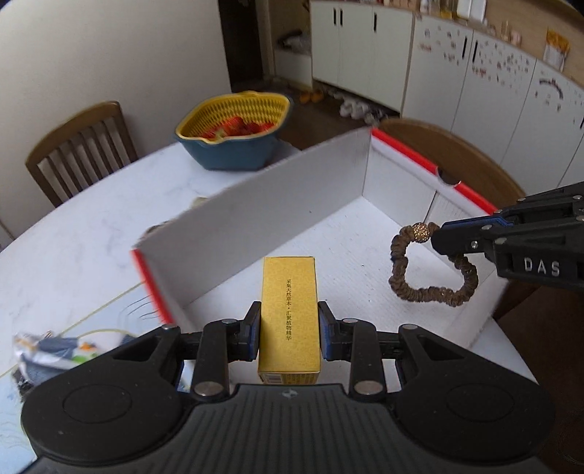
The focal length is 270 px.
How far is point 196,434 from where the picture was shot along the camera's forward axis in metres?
0.043

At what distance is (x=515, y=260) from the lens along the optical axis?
0.092 m

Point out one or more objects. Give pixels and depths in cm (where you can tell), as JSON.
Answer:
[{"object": "marble table", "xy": [73, 247], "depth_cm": 34.1}, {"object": "gold box", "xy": [289, 317], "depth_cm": 12.8}, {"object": "hair tie", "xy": [431, 270]}]

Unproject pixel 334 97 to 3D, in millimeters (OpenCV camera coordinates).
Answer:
(432, -1396, 2339)

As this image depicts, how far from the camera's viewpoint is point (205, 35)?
34.76 inches

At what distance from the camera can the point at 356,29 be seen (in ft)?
5.071

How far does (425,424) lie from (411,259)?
28.4 centimetres

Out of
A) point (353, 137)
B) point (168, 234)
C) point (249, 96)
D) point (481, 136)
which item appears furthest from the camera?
point (481, 136)

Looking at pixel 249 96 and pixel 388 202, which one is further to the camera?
pixel 249 96

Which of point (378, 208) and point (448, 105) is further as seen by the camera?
point (448, 105)

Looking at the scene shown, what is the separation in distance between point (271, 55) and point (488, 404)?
10.473 feet

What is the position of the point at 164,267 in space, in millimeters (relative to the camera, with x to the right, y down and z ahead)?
(-111, 21, 224)

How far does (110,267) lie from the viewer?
31.6 cm

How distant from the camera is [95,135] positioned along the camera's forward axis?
2.712 feet

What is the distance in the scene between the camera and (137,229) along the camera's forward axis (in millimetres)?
356

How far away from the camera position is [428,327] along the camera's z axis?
0.245 meters

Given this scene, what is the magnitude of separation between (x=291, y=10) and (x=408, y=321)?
3.165 metres

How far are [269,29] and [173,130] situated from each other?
208.0 centimetres
